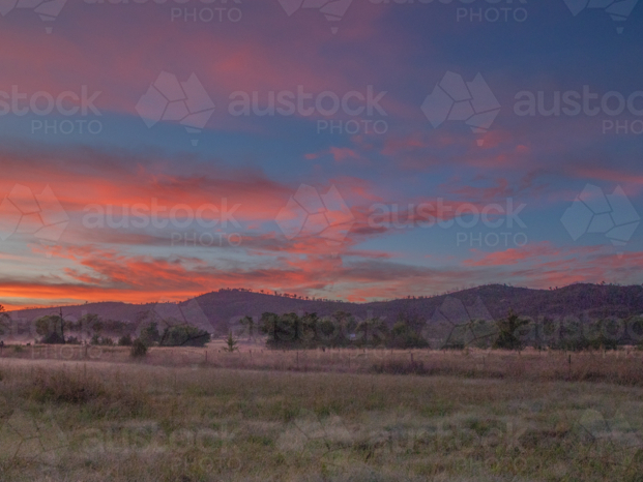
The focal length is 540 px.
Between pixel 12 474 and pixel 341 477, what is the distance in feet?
13.3

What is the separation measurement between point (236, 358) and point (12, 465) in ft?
85.2

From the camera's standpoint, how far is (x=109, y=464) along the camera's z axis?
22.0 ft

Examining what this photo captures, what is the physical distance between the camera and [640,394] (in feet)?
59.9

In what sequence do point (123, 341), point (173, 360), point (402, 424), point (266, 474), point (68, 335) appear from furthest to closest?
1. point (68, 335)
2. point (123, 341)
3. point (173, 360)
4. point (402, 424)
5. point (266, 474)

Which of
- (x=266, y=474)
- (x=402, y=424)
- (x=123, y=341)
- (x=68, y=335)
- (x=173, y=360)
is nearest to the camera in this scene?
(x=266, y=474)

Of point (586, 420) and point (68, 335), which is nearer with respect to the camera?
point (586, 420)

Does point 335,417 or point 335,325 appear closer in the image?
point 335,417

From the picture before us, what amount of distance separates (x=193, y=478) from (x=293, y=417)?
20.4ft

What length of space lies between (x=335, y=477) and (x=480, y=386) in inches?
562

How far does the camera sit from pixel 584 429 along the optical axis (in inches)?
448

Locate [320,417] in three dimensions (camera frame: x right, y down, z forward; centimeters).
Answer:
(-6, 417, 1259)

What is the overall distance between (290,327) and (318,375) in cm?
4505

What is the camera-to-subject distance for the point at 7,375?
16.2 m

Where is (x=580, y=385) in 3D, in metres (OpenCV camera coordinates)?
(9.10, 5.25, 20.53)

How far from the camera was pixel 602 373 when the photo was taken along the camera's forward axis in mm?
22782

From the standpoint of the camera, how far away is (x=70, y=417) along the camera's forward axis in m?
11.0

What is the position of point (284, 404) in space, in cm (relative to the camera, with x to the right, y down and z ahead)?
(-101, 435, 1401)

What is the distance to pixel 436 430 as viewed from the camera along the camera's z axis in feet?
36.1

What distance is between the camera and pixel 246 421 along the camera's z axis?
37.7 ft

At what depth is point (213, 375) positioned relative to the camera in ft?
67.5

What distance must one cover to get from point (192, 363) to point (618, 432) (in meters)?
23.1

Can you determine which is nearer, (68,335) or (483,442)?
(483,442)
